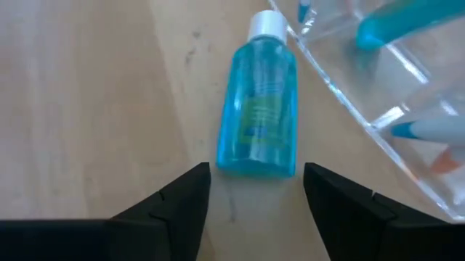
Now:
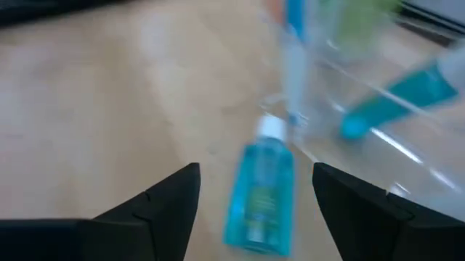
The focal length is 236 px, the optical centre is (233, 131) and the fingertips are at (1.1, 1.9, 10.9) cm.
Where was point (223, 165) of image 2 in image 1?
[211, 52]
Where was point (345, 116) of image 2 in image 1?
[361, 22]
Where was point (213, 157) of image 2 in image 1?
[201, 41]
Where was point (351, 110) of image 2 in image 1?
[369, 16]
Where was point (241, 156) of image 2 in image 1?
[236, 47]
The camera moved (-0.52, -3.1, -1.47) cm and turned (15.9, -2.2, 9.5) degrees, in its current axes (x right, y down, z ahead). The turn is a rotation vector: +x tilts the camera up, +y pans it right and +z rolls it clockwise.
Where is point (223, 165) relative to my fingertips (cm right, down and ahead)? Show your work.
In image 1: (211, 52)
Lens distortion: small
Corrected for the turn = (211, 52) rotated by (-15.9, 2.2, -9.5) degrees = (214, 124)
Shift in y = 124 − 165 = -41 px
Pixels from centre = 124 − 131 = -7 px
Depth = (focal length × move down − pixels from centre × move ahead) ÷ shift = (236 × (-3.1) − (-7) × (-1.47)) ÷ (-41) = (-731.6 − 10.29) ÷ (-41) = -741.89 ÷ (-41) = 18.1 cm
Right of the camera = (x − centre x) × depth ÷ focal length = (223 − 233) × 18.1 ÷ 236 = -0.8 cm
Down from the camera = (y − centre y) × depth ÷ focal length = (165 − 131) × 18.1 ÷ 236 = 2.6 cm
Offset = (right, down, depth) − fingertips = (-0.8, 2.6, 18.1) − (1.1, 1.9, 10.9) = (-1.9, 0.7, 7.2) cm
Is that point where the fingertips would close? no
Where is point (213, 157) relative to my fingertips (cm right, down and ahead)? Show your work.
In image 1: (201, 41)
Lens distortion: small
Corrected for the turn = (201, 41) rotated by (-15.9, 2.2, -9.5) degrees = (204, 116)
Shift in y = 116 − 157 = -41 px
Pixels from centre = 116 − 131 = -15 px
Depth = (focal length × move down − pixels from centre × move ahead) ÷ shift = (236 × (-3.1) − (-15) × (-1.47)) ÷ (-41) = (-731.6 − 22.05) ÷ (-41) = -753.65 ÷ (-41) = 18.4 cm
Right of the camera = (x − centre x) × depth ÷ focal length = (213 − 233) × 18.4 ÷ 236 = -1.6 cm
Down from the camera = (y − centre y) × depth ÷ focal length = (157 − 131) × 18.4 ÷ 236 = 2.0 cm
Offset = (right, down, depth) − fingertips = (-1.6, 2.0, 18.4) − (1.1, 1.9, 10.9) = (-2.7, 0.1, 7.5) cm
Is that point where the fingertips would close? no
